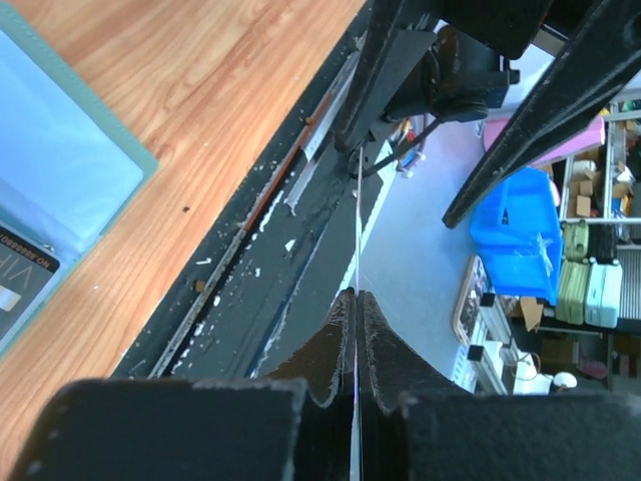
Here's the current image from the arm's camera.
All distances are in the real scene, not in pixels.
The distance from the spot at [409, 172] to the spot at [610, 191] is 175.8 in.
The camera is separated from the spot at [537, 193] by 30.0 in.
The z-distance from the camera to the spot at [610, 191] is 158.6 in.
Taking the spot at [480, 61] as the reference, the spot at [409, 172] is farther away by 6.2 in.
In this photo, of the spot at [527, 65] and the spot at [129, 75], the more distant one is the spot at [527, 65].
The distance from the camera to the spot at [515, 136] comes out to 5.2 in.
